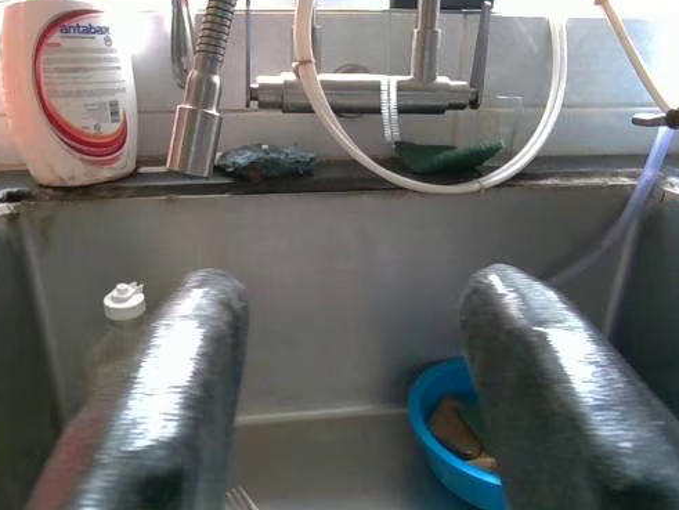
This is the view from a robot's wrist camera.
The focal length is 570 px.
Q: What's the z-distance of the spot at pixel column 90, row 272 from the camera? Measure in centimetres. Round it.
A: ~42 centimetres
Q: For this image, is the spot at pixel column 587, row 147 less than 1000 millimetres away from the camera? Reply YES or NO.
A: YES
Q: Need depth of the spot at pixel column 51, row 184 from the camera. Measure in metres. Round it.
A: ~0.41 metres
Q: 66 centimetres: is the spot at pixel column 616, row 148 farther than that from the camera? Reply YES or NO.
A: NO
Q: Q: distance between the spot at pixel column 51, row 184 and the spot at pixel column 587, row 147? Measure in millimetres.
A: ~461 millimetres
